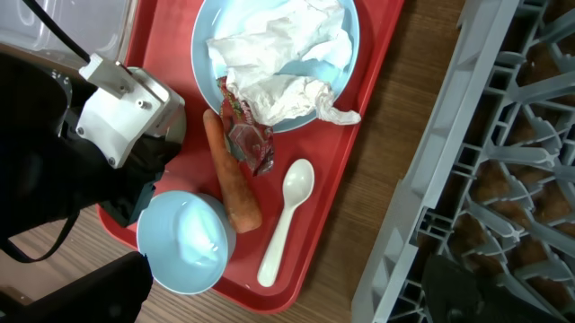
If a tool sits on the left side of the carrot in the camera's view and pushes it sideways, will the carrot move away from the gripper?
no
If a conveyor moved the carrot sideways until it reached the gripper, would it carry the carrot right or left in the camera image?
right
